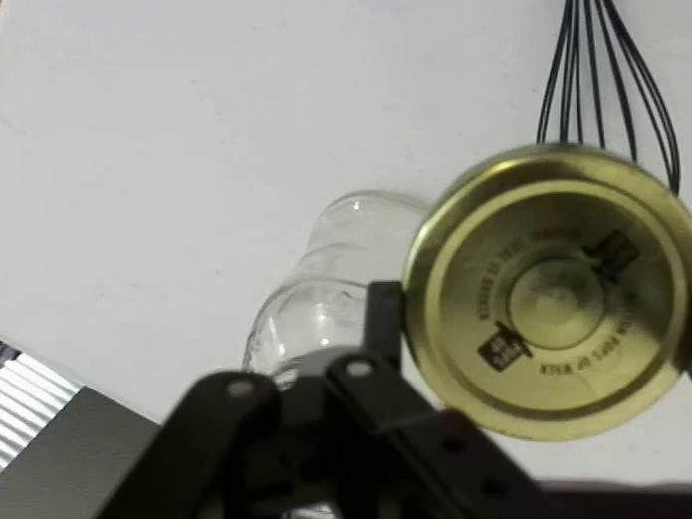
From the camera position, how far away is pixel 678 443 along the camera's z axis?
41.6 centimetres

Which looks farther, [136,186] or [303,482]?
[136,186]

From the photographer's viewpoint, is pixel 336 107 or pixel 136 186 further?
pixel 136 186

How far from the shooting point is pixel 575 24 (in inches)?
12.88

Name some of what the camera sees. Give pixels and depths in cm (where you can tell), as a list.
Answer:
- jar (328,301)
- lid (556,301): 15.2 cm

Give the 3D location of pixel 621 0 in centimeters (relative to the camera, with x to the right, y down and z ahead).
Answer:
(13.0, -12.2, 33.0)

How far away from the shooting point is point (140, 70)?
390 mm

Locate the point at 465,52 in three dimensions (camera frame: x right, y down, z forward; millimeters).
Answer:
(59, -102, 353)

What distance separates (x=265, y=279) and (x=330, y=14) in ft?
0.497

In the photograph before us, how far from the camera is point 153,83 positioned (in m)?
0.391

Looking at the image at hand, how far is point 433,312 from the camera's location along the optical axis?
0.511 ft

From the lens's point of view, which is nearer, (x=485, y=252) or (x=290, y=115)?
(x=485, y=252)

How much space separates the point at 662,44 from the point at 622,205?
0.231m

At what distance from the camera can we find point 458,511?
0.271 feet

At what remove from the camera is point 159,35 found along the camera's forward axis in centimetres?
38.0

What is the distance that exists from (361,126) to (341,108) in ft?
0.046

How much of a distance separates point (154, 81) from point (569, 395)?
0.993 feet

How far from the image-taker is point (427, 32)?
1.159 feet
